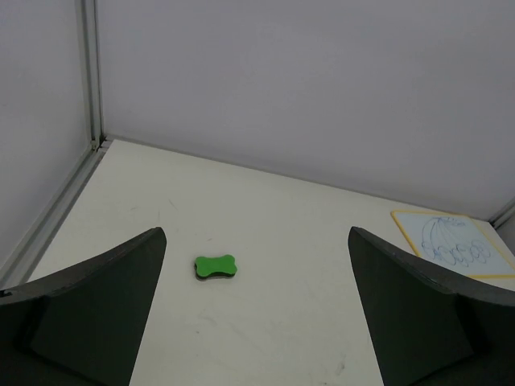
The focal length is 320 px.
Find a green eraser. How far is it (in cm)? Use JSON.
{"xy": [208, 267], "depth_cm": 54.9}
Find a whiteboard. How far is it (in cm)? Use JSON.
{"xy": [447, 240], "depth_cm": 82.2}
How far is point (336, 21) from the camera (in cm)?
61.0
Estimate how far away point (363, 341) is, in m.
0.540
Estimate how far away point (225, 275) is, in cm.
55.8
